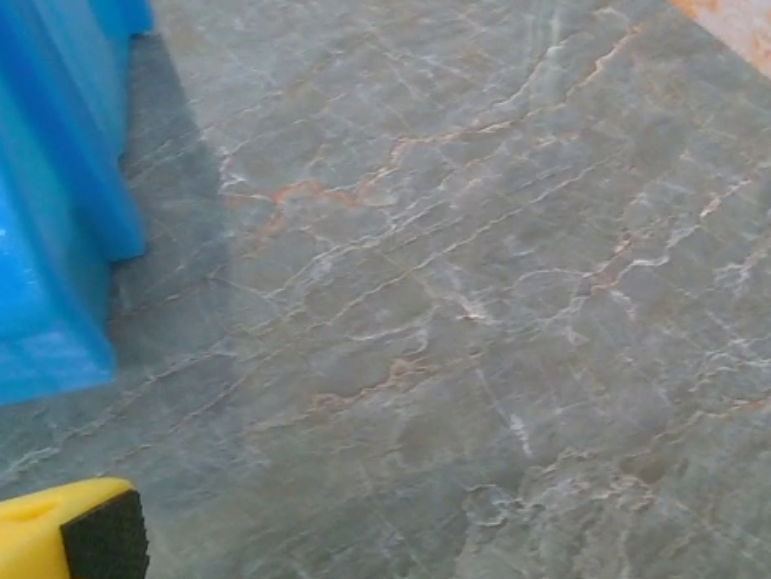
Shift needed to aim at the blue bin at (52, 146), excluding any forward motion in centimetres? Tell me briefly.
Adjust 10 cm left and 3 cm up.
